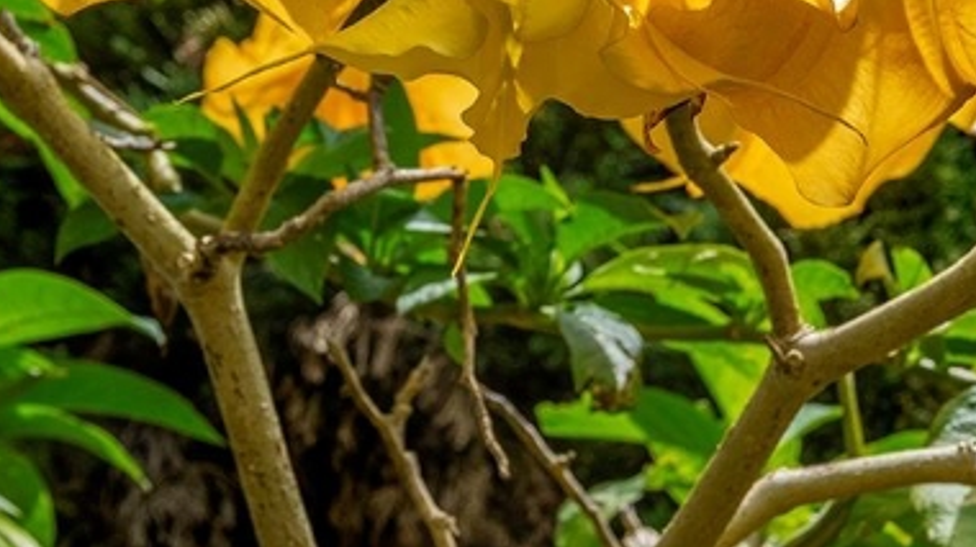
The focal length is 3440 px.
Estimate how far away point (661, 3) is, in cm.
98.3
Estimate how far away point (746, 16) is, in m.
1.003
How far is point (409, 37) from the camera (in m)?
0.992
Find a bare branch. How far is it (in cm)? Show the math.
Pixel: (738, 222)
Edge pixels: (674, 109), (800, 332)
Size in the image = sqrt((800 - 674)^2 + (332 - 109)^2) = 256 px
Real size: about 10.0 cm
Distance from the camera = focal length * real size / size in the image = 3440 * 10.0 / 256 = 134.4 cm
